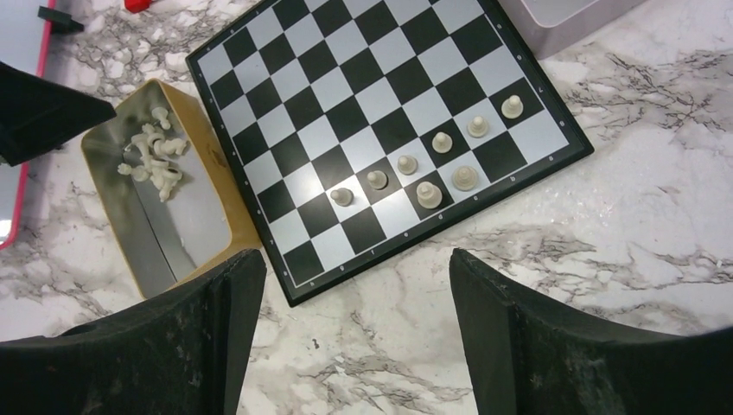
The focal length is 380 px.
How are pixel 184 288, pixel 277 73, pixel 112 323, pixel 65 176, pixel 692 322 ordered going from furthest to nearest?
pixel 65 176 → pixel 277 73 → pixel 692 322 → pixel 184 288 → pixel 112 323

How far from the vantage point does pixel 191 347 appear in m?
0.089

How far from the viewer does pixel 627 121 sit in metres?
0.287

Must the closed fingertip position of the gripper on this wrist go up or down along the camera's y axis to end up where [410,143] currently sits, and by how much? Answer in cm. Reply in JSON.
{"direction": "up", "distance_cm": 7.4}

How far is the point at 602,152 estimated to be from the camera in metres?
0.290

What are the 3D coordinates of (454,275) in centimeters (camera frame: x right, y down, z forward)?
(3.3, 2.5, 14.3)

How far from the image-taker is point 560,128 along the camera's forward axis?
0.285m

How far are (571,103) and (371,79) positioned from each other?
166mm

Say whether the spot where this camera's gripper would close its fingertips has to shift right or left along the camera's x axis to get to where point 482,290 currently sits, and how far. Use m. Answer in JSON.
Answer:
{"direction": "right", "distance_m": 0.038}

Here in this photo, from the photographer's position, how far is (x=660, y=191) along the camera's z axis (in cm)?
27.8

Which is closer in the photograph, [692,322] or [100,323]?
[100,323]

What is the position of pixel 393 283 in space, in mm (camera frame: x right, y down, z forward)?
(22, 64, 329)

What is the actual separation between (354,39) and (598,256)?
27.3cm

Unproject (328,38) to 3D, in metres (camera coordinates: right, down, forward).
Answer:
(-0.037, -0.158, 0.345)

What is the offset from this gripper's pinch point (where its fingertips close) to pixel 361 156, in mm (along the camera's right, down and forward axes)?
(-1, -66, 179)

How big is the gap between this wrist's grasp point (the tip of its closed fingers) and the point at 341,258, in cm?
18.0

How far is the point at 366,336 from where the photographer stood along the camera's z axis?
333 mm

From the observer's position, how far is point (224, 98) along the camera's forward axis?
373 millimetres

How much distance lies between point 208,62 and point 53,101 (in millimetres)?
145

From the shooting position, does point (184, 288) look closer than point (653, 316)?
Yes

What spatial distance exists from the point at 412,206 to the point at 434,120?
0.073 m

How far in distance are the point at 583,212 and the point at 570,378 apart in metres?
0.269

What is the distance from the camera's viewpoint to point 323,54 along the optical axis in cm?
34.5

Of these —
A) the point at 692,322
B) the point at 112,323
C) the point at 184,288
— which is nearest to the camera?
the point at 112,323

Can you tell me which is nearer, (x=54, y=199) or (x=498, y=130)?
(x=498, y=130)

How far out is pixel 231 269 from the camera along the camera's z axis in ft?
0.387

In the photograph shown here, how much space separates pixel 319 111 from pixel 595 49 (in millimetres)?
234
